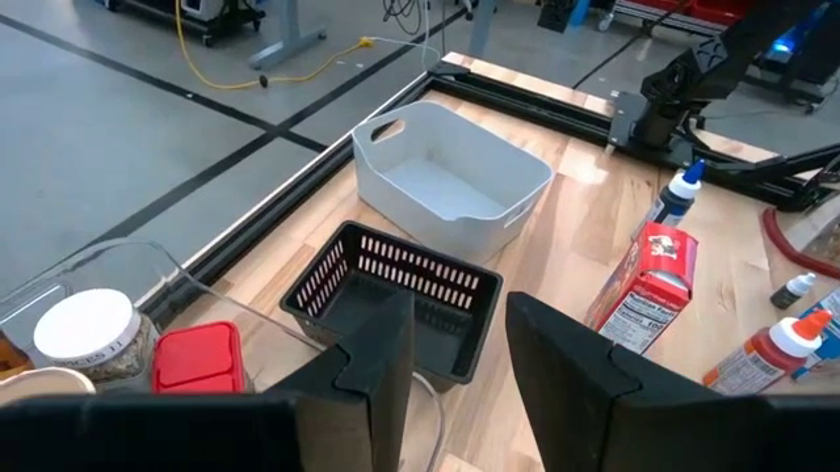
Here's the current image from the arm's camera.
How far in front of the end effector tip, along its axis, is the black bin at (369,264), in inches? 11.1 in
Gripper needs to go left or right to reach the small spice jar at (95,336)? Left
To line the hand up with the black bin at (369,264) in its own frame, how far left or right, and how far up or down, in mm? Left 63 mm and down 107 mm
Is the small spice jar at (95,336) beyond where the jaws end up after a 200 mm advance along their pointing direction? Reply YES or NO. NO
